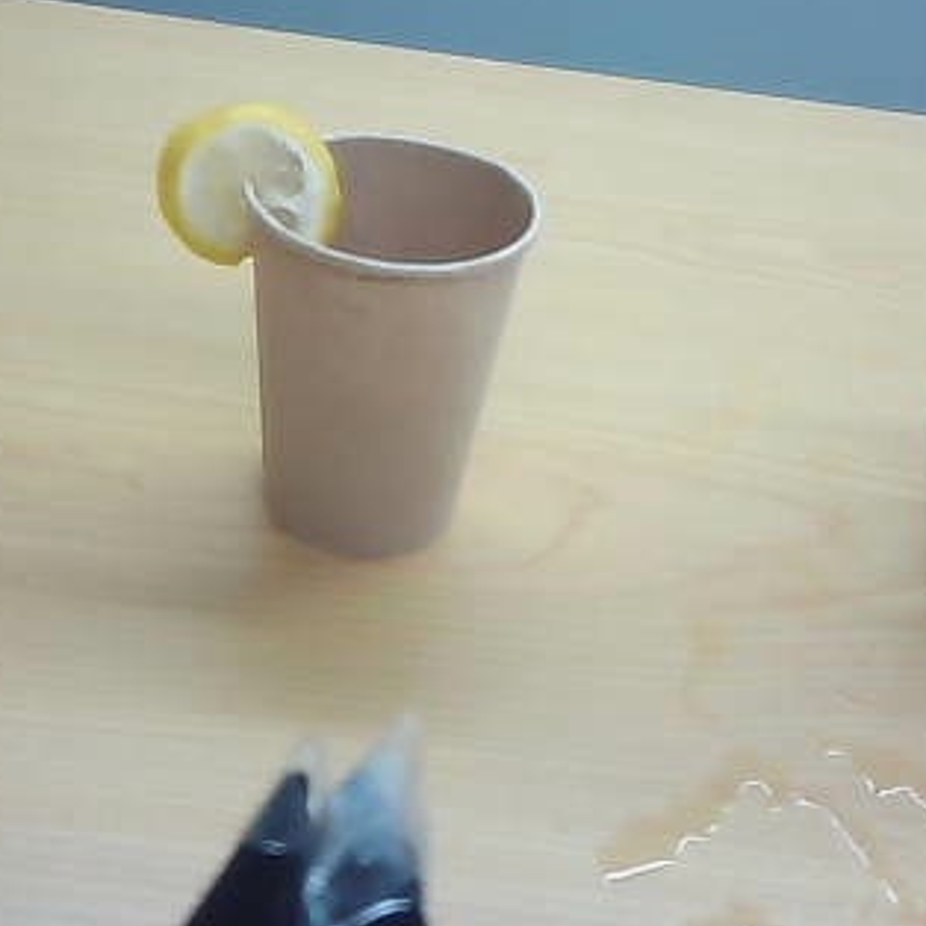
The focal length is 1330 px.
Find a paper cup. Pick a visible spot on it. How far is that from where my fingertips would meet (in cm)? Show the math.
Where the fingertips would meet: pixel (321, 829), depth ≈ 9.5 cm
Paper cup: pixel (378, 352), depth ≈ 31.4 cm
Ahead = object depth − fingertip depth = 31.4 − 9.5 = 21.9 cm
Right of the fingertips ≈ -0.8 cm
Down from the fingertips ≈ -2.4 cm
Straight-line distance = √(ahead² + right² + down²) = √(21.9² + (-0.8)² + (-2.4)²) = 22.0 cm
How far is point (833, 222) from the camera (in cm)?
58.6
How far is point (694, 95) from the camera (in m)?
0.712
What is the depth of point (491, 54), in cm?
72.3
